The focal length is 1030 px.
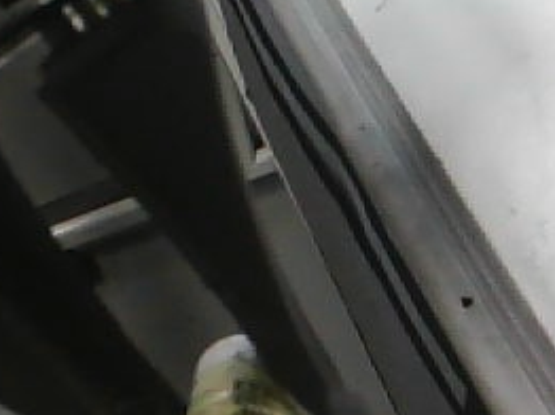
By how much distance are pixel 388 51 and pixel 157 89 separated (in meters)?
0.151

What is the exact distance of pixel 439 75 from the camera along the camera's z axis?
0.255m

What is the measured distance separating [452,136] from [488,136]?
1.1 centimetres

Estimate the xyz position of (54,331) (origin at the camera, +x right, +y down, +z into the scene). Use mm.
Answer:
(-29, 16, 134)

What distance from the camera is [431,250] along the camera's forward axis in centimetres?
24.3

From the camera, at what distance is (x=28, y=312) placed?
5.16 inches

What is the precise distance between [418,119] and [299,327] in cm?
11.5

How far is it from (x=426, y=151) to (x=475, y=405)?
6.3 centimetres

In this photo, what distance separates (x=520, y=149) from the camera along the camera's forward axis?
0.232 meters

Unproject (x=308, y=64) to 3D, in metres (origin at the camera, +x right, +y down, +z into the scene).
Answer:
(0.009, -0.040, 0.288)

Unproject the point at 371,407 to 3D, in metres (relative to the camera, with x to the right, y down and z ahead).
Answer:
(0.025, 0.053, 0.275)

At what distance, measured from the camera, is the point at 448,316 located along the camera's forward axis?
236mm

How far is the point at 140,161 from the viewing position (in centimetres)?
13.0

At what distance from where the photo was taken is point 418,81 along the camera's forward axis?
0.852 feet

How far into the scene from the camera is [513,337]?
224 mm

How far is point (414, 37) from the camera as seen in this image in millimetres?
263
